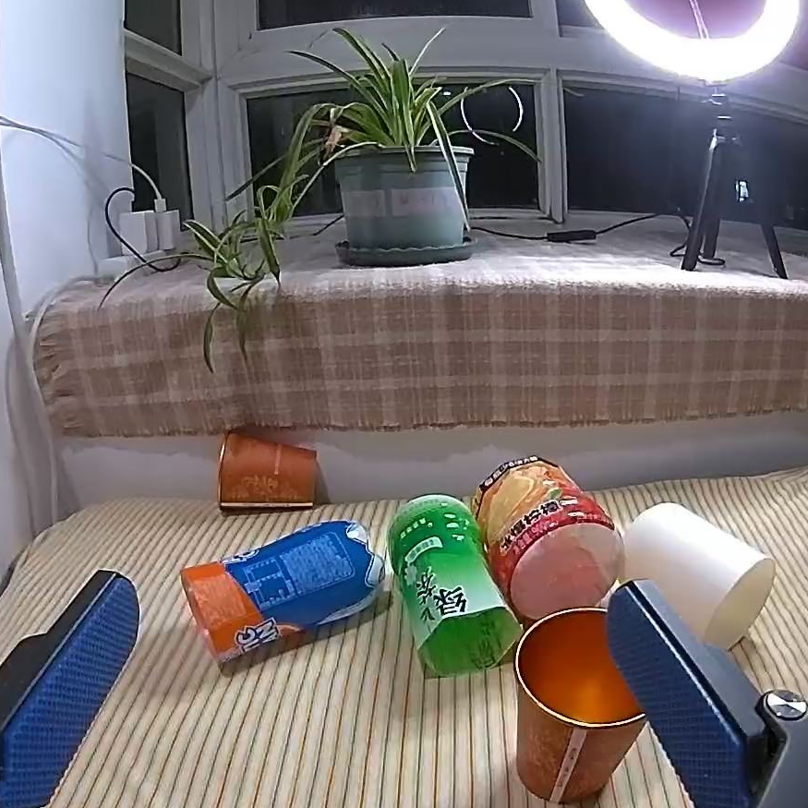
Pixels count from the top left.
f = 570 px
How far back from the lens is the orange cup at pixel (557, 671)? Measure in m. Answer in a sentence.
Relative to the camera, the orange cup at pixel (557, 671) sits at a depth of 0.245 meters.
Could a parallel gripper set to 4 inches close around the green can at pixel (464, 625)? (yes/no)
Yes
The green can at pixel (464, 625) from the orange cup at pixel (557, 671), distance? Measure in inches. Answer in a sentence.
The estimated distance from the orange cup at pixel (557, 671) to the green can at pixel (464, 625) is 2.5 inches.
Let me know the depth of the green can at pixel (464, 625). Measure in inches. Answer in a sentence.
From where the picture was taken, the green can at pixel (464, 625) is about 11.6 inches away.
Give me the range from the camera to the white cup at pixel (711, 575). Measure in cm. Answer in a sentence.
The white cup at pixel (711, 575) is at a depth of 27.7 centimeters.
